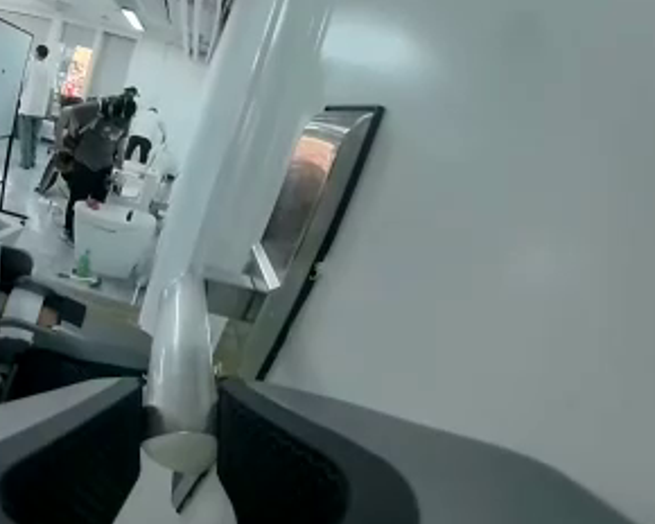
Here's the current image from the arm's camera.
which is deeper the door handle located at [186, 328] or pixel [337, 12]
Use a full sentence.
As for the door handle located at [186, 328] and pixel [337, 12], the farther away is pixel [337, 12].

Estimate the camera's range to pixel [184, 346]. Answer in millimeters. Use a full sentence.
The estimated depth of pixel [184, 346] from the camera is 113 millimeters.

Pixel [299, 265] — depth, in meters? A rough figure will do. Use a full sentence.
From the lens, pixel [299, 265] is about 0.18 meters away.

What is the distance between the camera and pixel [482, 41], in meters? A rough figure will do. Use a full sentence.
The distance between the lens and pixel [482, 41] is 0.11 meters.

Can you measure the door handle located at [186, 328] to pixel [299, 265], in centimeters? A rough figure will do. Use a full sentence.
The distance of the door handle located at [186, 328] from pixel [299, 265] is about 7 centimeters.

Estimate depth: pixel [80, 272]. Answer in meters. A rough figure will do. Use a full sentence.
Relative to the camera, pixel [80, 272] sits at a depth of 2.18 meters.

